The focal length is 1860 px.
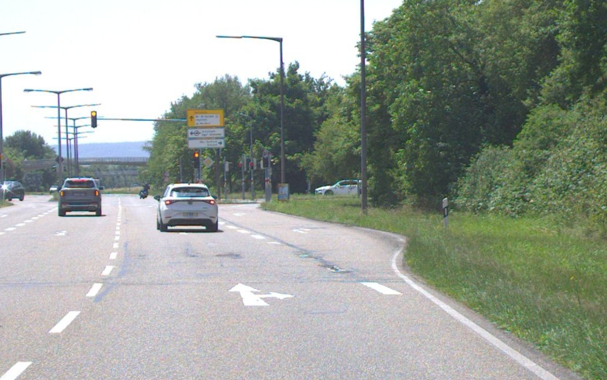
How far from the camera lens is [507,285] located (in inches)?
860

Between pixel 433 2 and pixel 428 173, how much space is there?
23.2 ft

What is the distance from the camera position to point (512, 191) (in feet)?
209

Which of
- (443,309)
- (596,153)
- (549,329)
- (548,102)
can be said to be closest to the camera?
(549,329)

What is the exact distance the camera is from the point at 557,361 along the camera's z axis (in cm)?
1510

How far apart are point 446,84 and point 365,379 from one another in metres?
63.5

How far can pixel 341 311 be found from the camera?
20915mm

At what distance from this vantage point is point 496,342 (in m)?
16.9

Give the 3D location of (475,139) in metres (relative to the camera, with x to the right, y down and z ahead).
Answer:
(6.93, -2.01, 74.77)

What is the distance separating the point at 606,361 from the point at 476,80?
6355 centimetres

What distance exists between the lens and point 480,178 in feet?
240

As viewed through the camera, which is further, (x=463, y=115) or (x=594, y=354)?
(x=463, y=115)

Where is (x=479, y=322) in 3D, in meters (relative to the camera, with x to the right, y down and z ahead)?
(1.81, 1.35, 18.99)

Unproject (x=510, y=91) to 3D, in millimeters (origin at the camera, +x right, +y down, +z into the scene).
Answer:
(8398, -3953, 75330)

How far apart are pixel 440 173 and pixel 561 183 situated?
872 inches

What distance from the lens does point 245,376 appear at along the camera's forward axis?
46.4 ft

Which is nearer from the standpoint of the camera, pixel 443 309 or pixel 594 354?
pixel 594 354

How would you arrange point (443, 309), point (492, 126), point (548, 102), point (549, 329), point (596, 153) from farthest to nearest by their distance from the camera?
point (492, 126), point (548, 102), point (596, 153), point (443, 309), point (549, 329)

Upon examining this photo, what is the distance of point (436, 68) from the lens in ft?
255

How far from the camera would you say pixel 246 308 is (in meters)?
21.4

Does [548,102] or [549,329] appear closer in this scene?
[549,329]

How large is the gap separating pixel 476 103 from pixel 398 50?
18.5 ft

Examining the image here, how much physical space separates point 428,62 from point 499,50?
4.47 m
